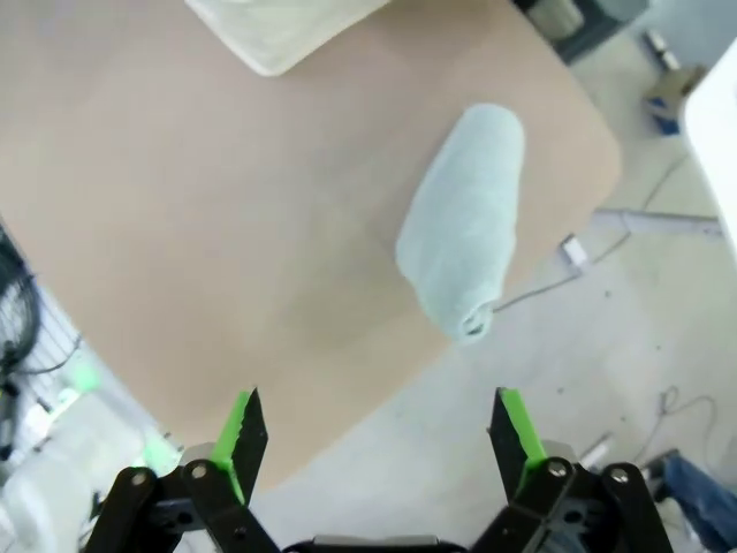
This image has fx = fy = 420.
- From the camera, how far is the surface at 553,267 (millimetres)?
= 1396
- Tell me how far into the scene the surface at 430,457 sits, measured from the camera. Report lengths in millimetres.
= 1482
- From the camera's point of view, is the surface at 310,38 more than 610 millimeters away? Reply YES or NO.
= NO
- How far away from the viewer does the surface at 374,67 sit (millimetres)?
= 369
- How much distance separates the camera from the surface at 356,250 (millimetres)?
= 400
